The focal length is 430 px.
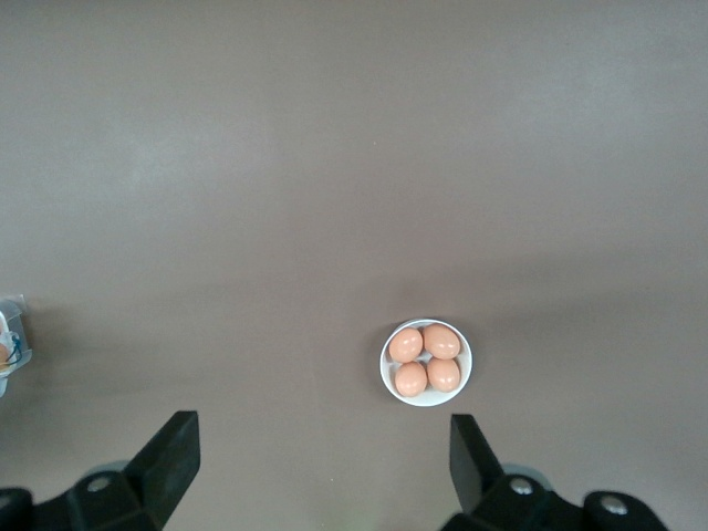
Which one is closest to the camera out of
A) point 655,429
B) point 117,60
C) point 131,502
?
point 131,502

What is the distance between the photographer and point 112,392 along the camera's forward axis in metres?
0.60

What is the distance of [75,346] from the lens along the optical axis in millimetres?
589

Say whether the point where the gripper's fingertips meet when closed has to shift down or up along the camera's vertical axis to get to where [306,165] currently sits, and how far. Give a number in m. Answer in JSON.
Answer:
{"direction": "up", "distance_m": 0.190}

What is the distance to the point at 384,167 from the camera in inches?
21.57

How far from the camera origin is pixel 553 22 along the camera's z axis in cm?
51.8

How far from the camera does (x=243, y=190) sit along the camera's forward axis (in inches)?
21.74

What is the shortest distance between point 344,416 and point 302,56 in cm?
48.3

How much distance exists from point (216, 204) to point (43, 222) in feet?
0.76

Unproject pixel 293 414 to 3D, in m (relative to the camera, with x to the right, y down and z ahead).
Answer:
(-0.090, 0.210, 0.610)

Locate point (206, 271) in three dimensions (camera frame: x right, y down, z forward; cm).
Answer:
(-20.1, 0.6, 57.1)

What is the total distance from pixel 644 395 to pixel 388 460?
1.243ft

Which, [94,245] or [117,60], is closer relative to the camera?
[117,60]

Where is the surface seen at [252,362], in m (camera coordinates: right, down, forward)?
(-0.144, 0.132, 0.595)

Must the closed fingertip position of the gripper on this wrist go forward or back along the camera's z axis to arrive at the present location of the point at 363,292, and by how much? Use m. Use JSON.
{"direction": "forward", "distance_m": 0.414}

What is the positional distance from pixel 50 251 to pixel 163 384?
23.3 centimetres

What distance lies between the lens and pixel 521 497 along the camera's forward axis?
100 mm

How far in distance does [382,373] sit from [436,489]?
0.23m

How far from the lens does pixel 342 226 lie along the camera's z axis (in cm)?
56.1

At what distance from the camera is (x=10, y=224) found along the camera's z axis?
558mm

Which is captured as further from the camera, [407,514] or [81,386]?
[407,514]

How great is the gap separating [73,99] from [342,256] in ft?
1.28

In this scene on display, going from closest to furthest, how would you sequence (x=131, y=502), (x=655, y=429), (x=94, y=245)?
(x=131, y=502) → (x=94, y=245) → (x=655, y=429)

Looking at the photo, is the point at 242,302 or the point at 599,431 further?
the point at 599,431

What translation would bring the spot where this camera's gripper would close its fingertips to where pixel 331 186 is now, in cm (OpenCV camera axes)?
(-2.2, -16.4, 38.8)

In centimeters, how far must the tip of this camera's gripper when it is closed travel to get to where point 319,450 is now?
50.4

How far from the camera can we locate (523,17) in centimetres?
51.6
